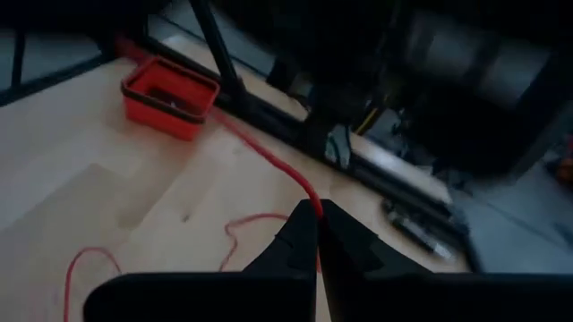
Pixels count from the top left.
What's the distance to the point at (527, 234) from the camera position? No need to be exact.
2789 mm

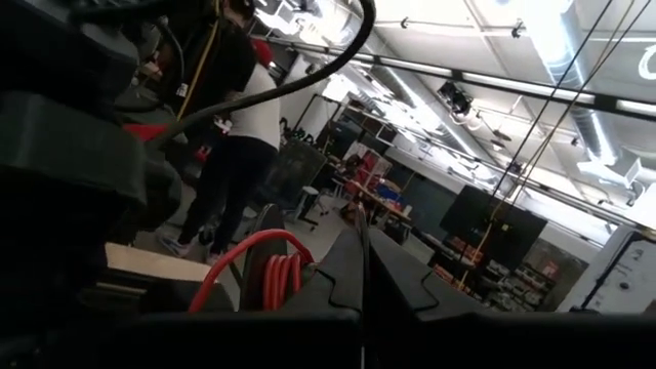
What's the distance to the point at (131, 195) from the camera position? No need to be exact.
118 mm

